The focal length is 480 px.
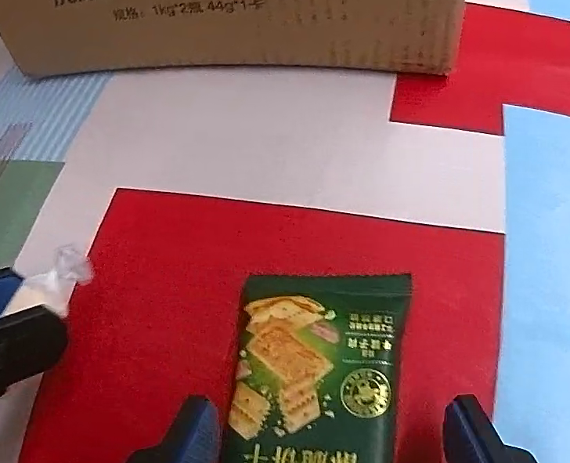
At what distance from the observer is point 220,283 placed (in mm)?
160

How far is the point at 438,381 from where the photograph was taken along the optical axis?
0.431 feet

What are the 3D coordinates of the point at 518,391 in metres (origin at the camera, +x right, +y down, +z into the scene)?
(0.068, 0.046, 0.125)

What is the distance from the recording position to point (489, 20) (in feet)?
0.72

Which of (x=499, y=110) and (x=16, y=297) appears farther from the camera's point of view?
(x=499, y=110)

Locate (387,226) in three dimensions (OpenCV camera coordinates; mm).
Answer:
(35, -2, 162)

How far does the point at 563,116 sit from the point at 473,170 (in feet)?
0.18

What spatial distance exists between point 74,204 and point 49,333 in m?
0.09

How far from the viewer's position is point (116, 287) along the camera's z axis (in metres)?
0.17

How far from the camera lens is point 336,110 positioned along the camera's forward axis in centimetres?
19.4

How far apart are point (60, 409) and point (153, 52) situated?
16.1 cm

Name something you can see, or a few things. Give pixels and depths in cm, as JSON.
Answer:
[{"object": "dark green flat cracker packet", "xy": [315, 417], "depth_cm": 12.1}]

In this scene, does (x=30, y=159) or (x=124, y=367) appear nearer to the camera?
(x=124, y=367)

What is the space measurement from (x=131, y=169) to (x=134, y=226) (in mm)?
30

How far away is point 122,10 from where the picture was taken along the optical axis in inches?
7.59

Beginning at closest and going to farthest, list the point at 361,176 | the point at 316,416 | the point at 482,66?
the point at 316,416, the point at 361,176, the point at 482,66

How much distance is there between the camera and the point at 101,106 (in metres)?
0.22

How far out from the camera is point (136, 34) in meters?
0.20
